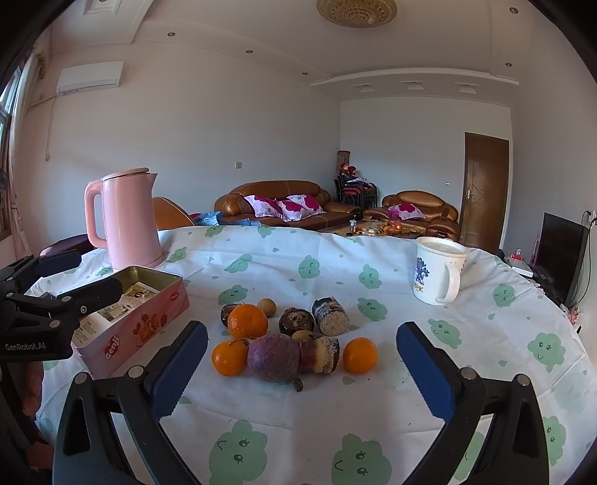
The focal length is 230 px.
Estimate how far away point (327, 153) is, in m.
4.17
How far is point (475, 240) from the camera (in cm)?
321.5
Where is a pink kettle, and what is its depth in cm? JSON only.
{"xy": [127, 220], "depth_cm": 38.2}
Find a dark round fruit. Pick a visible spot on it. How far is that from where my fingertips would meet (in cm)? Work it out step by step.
Where the fingertips would meet: pixel (303, 320), depth ≈ 12.9 cm
Dark round fruit: pixel (297, 321), depth ≈ 26.2 cm
Ahead = object depth − fingertip depth = 26.2 − 12.9 = 13.3 cm
Right of the fingertips ≈ -0.6 cm
Down from the fingertips ≈ 3.9 cm
Straight-line distance = √(ahead² + right² + down²) = √(13.3² + (-0.6)² + 3.9²) = 13.9 cm
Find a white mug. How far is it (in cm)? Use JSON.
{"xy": [438, 276], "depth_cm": 31.1}
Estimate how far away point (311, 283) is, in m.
0.40
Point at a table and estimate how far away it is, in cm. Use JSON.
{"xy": [373, 403], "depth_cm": 17.1}
